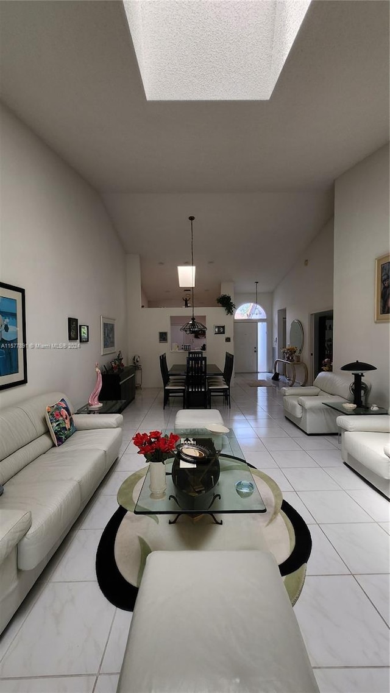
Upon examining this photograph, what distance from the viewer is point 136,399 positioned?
21.0 ft

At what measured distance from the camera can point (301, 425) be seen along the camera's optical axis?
4.07m

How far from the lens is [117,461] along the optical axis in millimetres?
3205

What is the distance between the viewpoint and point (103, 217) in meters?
5.45

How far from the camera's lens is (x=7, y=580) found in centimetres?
139

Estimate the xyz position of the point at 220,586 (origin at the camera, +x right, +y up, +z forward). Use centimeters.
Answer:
(10, -95, 114)

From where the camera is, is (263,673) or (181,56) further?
(181,56)

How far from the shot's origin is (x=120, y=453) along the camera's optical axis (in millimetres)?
3379

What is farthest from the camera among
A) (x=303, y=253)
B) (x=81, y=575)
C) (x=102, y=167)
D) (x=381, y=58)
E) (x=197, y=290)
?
(x=197, y=290)

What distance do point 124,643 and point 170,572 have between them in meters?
0.51

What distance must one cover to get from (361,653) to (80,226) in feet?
16.4

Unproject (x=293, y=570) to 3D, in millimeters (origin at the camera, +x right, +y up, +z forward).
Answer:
(592, -1352, 1730)

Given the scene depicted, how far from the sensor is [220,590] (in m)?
1.12

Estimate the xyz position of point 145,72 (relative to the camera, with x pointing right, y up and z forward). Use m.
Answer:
(-0.46, 2.59, 2.71)

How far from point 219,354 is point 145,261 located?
10.6 ft

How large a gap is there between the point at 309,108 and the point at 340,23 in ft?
2.73

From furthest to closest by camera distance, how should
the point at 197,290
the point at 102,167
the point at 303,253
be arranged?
1. the point at 197,290
2. the point at 303,253
3. the point at 102,167

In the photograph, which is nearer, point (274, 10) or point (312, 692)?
point (312, 692)

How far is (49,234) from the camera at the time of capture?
3.33m

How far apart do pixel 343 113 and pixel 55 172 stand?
10.8 feet

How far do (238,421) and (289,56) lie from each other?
424cm

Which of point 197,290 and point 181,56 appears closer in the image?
point 181,56

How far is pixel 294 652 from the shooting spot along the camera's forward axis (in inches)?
35.5
